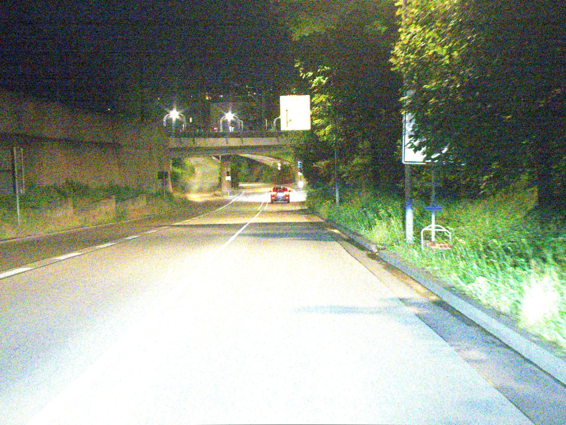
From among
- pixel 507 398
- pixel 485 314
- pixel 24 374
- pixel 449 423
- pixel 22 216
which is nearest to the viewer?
pixel 449 423

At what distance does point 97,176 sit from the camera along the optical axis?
75176 mm

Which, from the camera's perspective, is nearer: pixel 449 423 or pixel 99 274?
pixel 449 423

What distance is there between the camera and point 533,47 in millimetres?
19014

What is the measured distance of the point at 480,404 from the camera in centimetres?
878

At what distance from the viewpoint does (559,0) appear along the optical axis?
1839 cm

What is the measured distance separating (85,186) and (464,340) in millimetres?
54393

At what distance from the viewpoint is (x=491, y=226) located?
83.0 ft

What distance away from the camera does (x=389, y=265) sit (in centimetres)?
2453

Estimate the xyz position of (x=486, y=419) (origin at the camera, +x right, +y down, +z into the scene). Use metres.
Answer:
(1.39, 1.40, 8.25)

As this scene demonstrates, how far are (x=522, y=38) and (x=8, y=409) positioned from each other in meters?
9.79

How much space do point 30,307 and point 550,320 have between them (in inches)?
303

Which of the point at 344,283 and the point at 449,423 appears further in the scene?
the point at 344,283

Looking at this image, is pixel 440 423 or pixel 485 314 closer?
pixel 440 423

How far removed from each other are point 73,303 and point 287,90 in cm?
5591

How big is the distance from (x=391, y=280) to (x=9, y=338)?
9.14 metres

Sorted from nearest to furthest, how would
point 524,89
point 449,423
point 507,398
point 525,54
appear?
1. point 449,423
2. point 507,398
3. point 524,89
4. point 525,54

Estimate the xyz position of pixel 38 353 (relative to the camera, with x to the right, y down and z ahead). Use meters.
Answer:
(-2.32, 1.32, 11.50)

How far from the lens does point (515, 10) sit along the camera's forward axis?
15663mm

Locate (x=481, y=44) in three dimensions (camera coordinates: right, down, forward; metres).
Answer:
(2.77, -2.33, 16.89)

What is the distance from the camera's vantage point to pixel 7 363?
1089cm

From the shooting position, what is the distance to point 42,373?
1018 cm

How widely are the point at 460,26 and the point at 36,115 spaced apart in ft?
144
